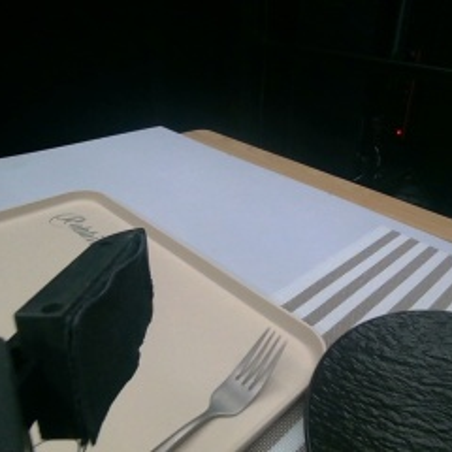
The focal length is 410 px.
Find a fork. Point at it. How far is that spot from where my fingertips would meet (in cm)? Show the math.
Where the fingertips would meet: at (302, 249), depth ≈ 11.2 cm
Fork: at (240, 388), depth ≈ 26.8 cm
Ahead = object depth − fingertip depth = 26.8 − 11.2 = 15.6 cm
Right of the fingertips ≈ -2.9 cm
Down from the fingertips ≈ 10.1 cm
Straight-line distance = √(ahead² + right² + down²) = √(15.6² + (-2.9)² + 10.1²) = 18.8 cm
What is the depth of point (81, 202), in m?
0.49
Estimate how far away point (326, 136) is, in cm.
184.0
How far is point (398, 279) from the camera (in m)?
0.39
